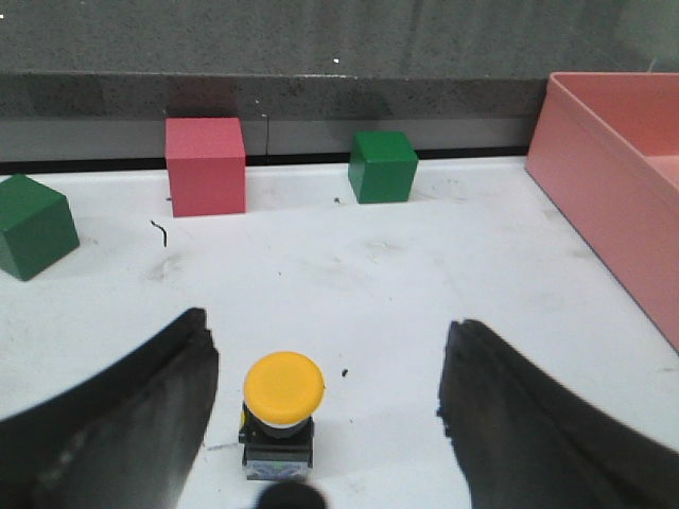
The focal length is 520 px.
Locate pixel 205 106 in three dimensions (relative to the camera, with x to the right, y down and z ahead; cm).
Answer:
(-11.6, -10.7, 44.8)

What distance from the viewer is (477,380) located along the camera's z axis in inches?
3.92

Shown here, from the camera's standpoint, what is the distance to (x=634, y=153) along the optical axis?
39.9 cm

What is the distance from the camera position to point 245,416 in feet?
0.864

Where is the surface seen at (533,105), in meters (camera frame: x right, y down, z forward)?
(0.192, -0.125, 0.521)

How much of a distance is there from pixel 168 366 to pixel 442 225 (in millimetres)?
397

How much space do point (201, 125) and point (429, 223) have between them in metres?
0.213

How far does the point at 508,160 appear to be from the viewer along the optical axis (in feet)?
1.839

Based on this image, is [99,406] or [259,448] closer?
[99,406]

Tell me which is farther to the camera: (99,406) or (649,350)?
(649,350)

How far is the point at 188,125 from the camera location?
0.429m

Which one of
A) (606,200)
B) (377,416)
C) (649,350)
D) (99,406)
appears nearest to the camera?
(99,406)

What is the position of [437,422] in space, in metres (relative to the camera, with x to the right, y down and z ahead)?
(0.059, 0.117, 0.318)

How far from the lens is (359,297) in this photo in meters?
0.389

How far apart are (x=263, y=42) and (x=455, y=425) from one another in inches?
17.69

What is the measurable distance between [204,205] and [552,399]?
379mm

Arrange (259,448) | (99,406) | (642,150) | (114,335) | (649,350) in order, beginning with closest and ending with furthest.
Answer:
1. (99,406)
2. (259,448)
3. (114,335)
4. (649,350)
5. (642,150)

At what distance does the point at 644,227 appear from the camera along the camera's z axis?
39.9 centimetres

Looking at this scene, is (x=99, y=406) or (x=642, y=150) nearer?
(x=99, y=406)

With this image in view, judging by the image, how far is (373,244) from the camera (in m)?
0.436

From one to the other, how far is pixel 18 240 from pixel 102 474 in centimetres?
33.0

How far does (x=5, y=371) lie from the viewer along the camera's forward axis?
31.1 cm

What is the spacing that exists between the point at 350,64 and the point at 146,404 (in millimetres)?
437
